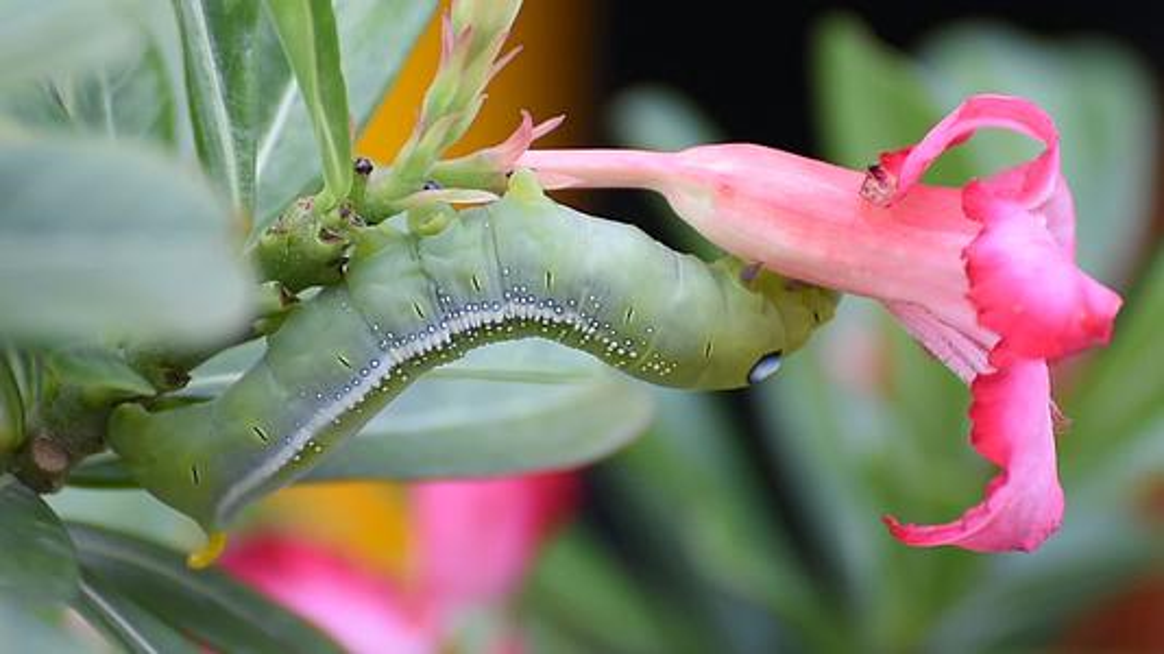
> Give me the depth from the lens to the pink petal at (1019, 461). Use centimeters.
approximately 25.3 centimeters
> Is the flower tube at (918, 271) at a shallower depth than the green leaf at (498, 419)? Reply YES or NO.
YES
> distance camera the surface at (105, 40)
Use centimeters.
approximately 19.9 centimeters
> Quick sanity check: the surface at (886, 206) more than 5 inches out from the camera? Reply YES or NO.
YES
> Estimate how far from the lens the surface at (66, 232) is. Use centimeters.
approximately 19.4 centimeters
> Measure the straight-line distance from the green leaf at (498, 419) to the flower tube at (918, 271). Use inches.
approximately 3.0 inches
